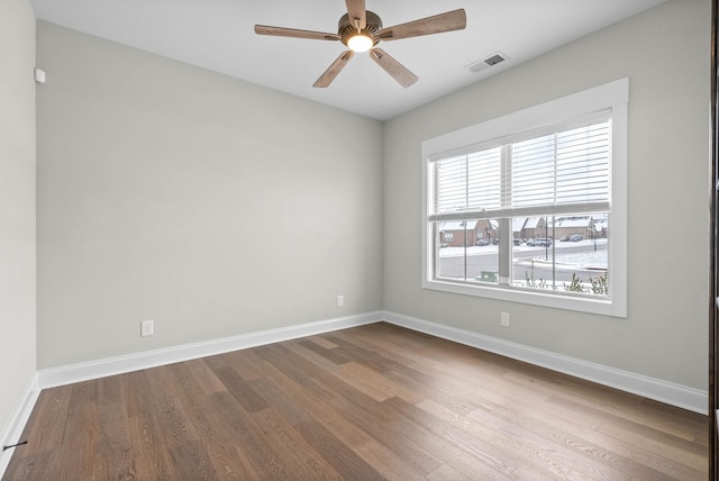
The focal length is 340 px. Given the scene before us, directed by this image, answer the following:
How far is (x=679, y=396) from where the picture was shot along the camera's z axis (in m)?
2.20

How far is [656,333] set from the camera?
7.60 ft

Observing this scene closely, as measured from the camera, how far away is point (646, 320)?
7.73 feet

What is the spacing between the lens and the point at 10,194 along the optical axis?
184 cm

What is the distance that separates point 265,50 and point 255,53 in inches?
4.4

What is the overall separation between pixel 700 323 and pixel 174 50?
431 cm

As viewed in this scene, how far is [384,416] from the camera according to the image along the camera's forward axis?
209 cm

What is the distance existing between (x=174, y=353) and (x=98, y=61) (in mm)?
2451

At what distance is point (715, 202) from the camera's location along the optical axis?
1118mm

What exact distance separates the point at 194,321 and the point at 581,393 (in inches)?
125

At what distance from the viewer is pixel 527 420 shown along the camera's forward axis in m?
2.04

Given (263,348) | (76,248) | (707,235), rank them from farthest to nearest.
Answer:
(263,348)
(76,248)
(707,235)

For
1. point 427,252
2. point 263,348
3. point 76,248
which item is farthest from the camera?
point 427,252

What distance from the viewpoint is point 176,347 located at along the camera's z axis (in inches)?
118

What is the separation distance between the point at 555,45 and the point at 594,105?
0.61 m

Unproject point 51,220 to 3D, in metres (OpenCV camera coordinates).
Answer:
(-2.24, -0.14, 2.47)

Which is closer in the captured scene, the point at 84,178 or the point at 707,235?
the point at 707,235

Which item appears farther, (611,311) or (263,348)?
(263,348)

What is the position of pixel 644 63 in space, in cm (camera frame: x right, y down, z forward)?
(197, -122, 235)

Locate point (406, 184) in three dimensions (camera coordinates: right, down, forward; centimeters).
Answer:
(58, -70, 427)

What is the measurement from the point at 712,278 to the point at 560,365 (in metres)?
1.91

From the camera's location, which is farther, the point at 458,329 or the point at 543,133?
the point at 458,329

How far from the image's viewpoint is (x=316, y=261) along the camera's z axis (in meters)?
3.95
